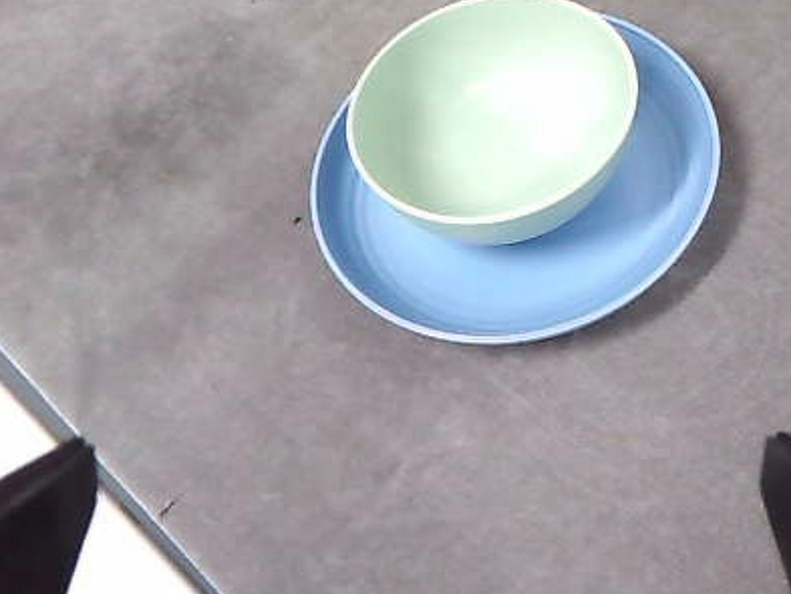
the blue plate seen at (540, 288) horizontal side vs hand - Right
the green bowl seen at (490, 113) left-right offset relative to the gripper - Right 32mm
jaw tips to the green bowl forward along the gripper's axis - 362mm
